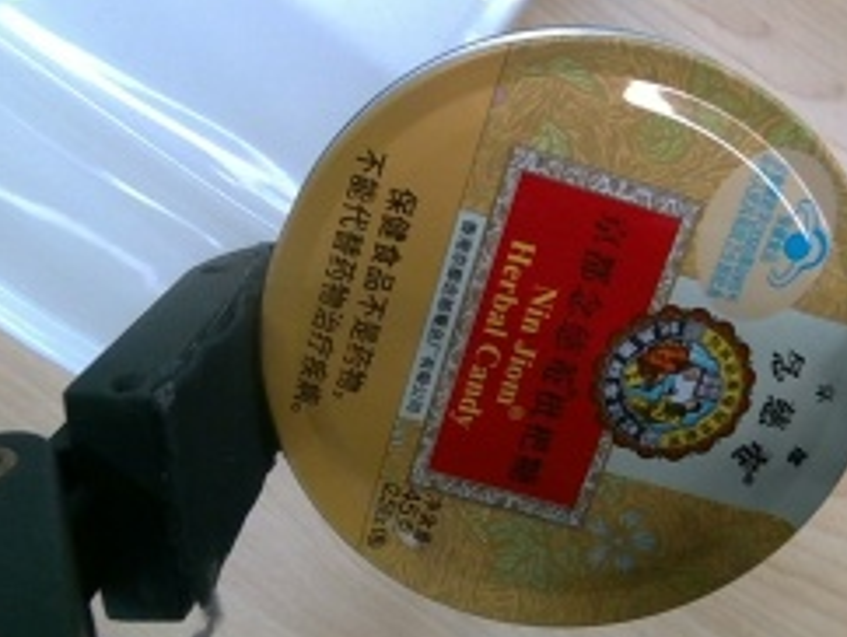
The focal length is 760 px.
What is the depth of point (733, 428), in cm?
8.5
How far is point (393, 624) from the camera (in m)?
0.269
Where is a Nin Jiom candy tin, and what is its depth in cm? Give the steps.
Location: (575, 299)
Endpoints: (574, 33), (574, 621)
Apparent size = 621 - 33 = 588 px
True size: about 6.6 cm
Depth = focal length * true size / apparent size = 760 * 6.6 / 588 = 8.5 cm
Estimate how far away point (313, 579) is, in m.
0.267
